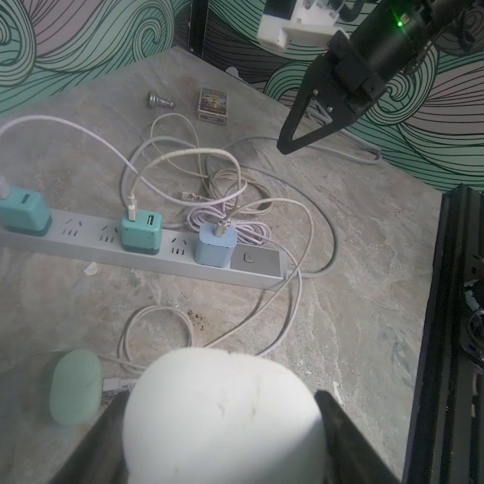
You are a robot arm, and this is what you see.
Turning the image 90 degrees counterclockwise, in which half would the grey power strip land, bottom or top?
1) bottom
2) top
1)

Which side of the grey power strip is the light-blue charger on, left or right?
1) right
2) left
1)

